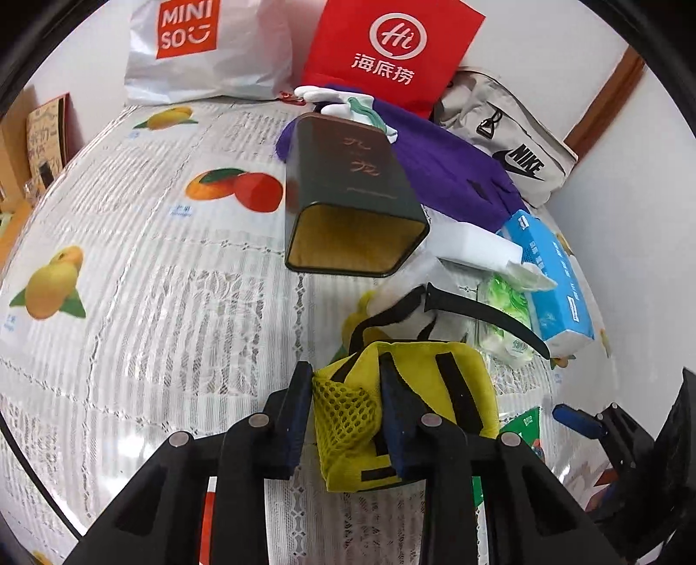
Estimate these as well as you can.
Operator: Tell which is farther away: the surface at 466,262 or the surface at 137,240.
Robot: the surface at 466,262
Operator: Tell which is farther away: the surface at 453,117 or the surface at 296,441.
Robot: the surface at 453,117
Operator: Tell which is farther away: the surface at 400,216 or the surface at 242,430.
Robot: the surface at 400,216
Operator: How far is the surface at 297,495 from where the picture was taken? Spell it out.
Robot: eleven centimetres
Operator: Could you tell me how far apart the surface at 242,430 and the surface at 400,216 really are? Spell it out.
Robot: thirteen centimetres
